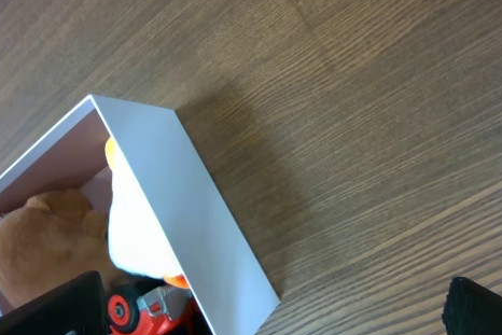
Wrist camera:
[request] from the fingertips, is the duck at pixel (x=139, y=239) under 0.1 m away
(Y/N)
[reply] N
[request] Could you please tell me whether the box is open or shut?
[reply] The box is open at the top.
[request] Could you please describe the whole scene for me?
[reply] The photo looks down on a wood-grain surface with a pale-walled box at the left. Inside the box are a brown plush item, a white item with yellow and orange parts, and a red and black item. Dark gripper tips show at the lower edges of the view.
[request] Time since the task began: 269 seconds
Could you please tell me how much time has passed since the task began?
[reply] It has been 269 seconds since the task began.
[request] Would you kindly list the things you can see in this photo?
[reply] I can see a pale box holding a brown plush item, a white item with yellow and orange parts and a red and black toy-like item, along with a wood-grain surface and dark gripper tips.
